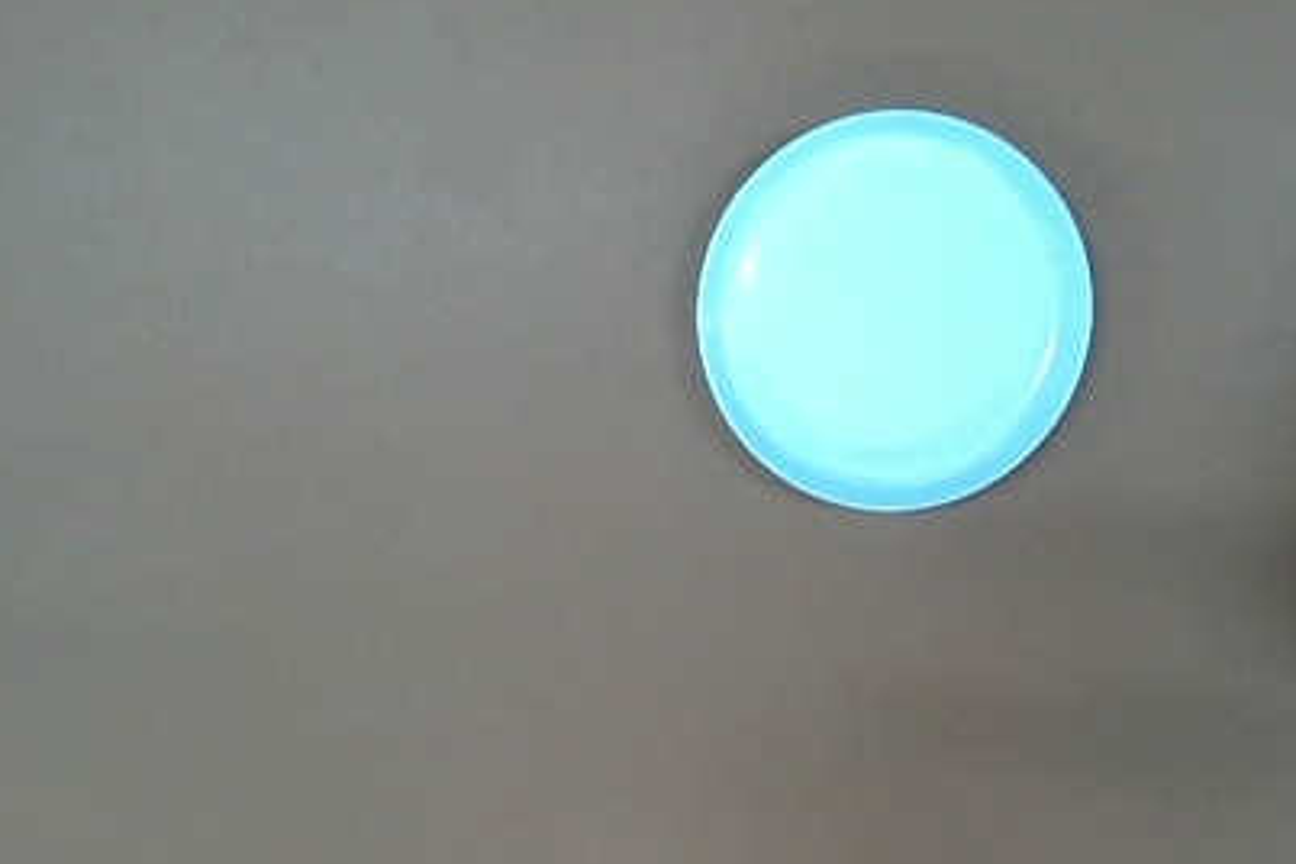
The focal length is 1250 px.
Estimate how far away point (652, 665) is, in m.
0.651
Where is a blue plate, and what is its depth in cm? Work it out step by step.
Pixel: (897, 282)
Edges: (807, 487), (985, 130)
Size in the image = sqrt((985 - 807)^2 + (487 - 130)^2) = 399 px
True size: about 18.5 cm
Distance from the camera = focal length * true size / size in the image = 1250 * 18.5 / 399 = 58.0 cm
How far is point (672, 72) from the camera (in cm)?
59.0
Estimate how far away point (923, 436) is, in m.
0.615
